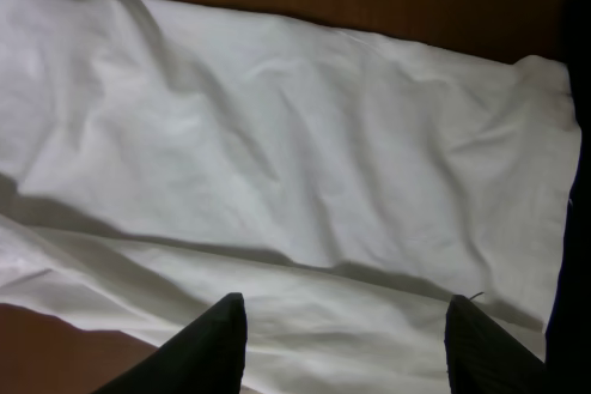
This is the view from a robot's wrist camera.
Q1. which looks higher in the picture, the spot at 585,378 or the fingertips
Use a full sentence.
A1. In the picture, the fingertips appear higher than the spot at 585,378.

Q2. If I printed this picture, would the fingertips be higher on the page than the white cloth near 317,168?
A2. No.

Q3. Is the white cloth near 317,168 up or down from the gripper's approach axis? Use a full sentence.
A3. In the gripper's frame, pointing straight at the white cloth near 317,168 requires the gripper to move down.

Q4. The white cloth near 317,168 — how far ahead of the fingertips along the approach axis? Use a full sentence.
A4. Moving straight along its axis, the tool tip reaches the level of the white cloth near 317,168 after 18.7 centimeters.

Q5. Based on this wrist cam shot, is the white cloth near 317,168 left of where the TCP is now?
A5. Yes.

